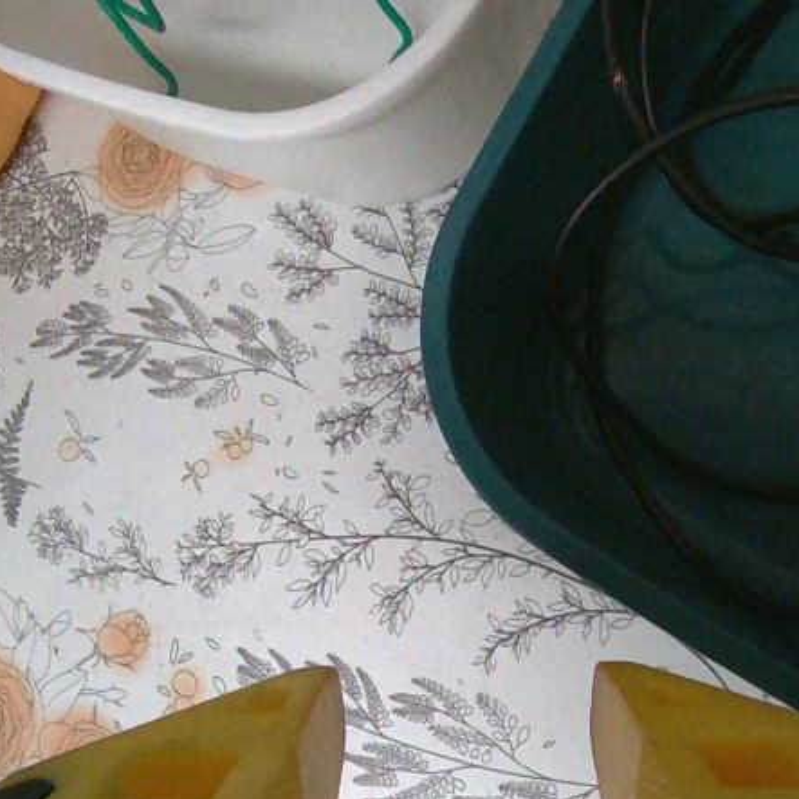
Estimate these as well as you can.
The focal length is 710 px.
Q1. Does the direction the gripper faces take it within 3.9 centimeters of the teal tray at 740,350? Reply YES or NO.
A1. NO

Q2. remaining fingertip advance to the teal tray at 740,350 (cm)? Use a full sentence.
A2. The approach-axis offset between the TCP and the teal tray at 740,350 is 9.7 centimeters.

